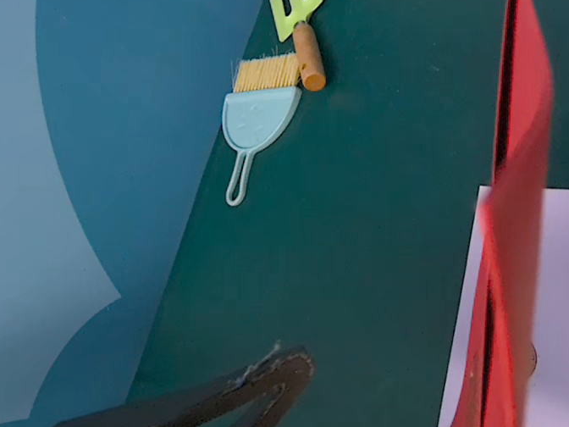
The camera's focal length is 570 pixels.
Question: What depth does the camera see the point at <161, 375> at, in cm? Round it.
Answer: 66

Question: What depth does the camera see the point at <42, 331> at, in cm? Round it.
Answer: 69

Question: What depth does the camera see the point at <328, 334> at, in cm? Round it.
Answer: 50

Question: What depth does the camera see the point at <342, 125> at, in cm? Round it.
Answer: 56

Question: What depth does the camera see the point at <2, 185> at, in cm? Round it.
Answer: 66

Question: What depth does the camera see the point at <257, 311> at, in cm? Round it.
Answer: 58

